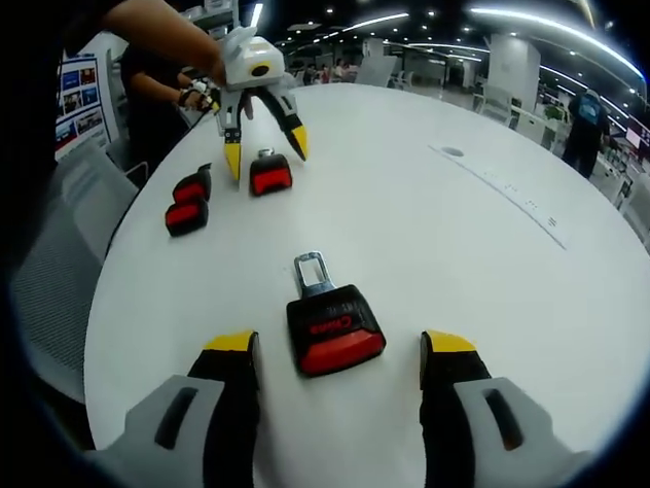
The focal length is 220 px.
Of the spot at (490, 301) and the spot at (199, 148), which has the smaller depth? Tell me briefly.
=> The spot at (490, 301) is closest.
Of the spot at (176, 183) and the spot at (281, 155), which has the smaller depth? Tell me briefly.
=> The spot at (281, 155) is closest.
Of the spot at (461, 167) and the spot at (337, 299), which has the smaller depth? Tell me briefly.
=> The spot at (337, 299) is closest.
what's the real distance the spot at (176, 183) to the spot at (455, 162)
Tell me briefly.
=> Approximately 50.1 centimetres.
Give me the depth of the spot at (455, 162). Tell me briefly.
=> I'd say 29.5 centimetres.
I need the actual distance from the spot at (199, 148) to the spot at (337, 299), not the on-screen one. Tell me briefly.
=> My estimate is 58.5 centimetres.
